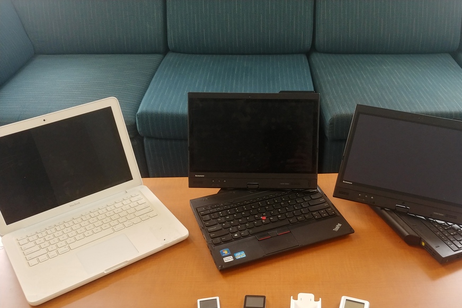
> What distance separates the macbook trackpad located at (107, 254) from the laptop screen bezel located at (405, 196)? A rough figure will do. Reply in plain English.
Around 0.6 m.
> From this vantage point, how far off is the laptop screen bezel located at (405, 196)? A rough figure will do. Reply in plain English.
Close to 1.2 m.
